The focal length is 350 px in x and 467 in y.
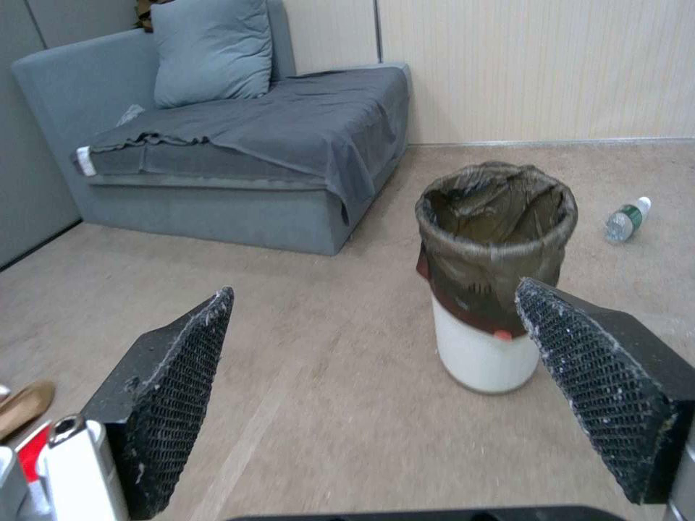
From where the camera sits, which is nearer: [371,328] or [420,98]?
[371,328]

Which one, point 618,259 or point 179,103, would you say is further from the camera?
point 179,103

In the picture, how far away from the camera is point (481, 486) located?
549 mm

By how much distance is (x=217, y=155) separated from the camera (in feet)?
3.508

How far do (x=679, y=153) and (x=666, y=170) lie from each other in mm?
127

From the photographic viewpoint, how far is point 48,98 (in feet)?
4.433

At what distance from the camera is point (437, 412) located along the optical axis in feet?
2.162

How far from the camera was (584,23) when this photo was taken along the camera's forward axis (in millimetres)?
1212

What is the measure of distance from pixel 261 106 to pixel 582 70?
116.5 cm

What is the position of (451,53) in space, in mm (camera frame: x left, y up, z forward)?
(-423, 640, 1415)

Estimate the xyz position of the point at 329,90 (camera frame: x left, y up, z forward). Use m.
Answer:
(0.061, 0.483, 1.300)

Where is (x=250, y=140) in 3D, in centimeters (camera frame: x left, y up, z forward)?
(26.9, 26.8, 100.6)

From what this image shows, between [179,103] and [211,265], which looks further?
[179,103]

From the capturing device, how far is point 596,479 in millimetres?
527

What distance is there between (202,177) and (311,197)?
387mm

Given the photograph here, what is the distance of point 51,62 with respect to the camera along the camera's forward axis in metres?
1.361

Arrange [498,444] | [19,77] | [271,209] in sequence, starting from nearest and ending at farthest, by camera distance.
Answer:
[498,444], [271,209], [19,77]

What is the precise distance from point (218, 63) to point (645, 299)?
151.7cm

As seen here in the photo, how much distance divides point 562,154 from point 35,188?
80.63 inches

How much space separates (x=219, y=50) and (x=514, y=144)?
4.076 feet

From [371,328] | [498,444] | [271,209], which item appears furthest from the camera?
[271,209]

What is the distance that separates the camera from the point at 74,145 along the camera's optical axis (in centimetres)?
141.0

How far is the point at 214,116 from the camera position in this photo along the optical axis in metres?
1.267
